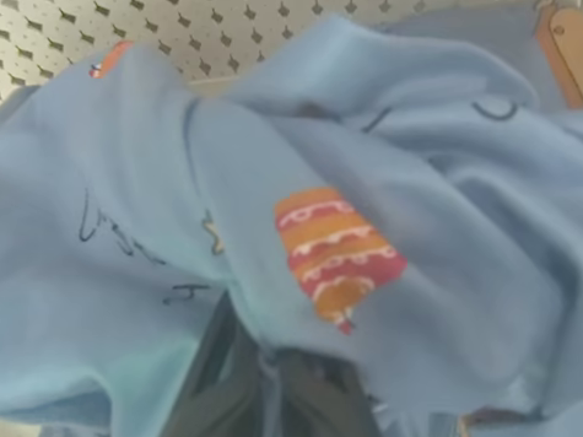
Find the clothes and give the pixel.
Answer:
(511, 254)

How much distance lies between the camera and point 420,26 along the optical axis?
0.182 meters

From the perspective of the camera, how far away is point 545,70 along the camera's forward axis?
0.500 ft

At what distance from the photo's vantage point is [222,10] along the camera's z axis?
0.183 meters

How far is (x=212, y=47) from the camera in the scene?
202mm
